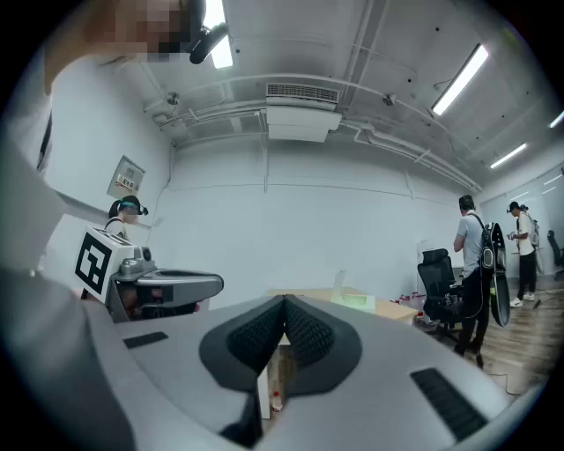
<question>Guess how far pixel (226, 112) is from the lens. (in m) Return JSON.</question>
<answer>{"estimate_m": 1.50}</answer>
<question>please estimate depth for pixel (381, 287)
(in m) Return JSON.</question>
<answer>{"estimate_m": 1.54}</answer>
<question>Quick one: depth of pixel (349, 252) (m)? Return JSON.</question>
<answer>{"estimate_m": 1.65}</answer>
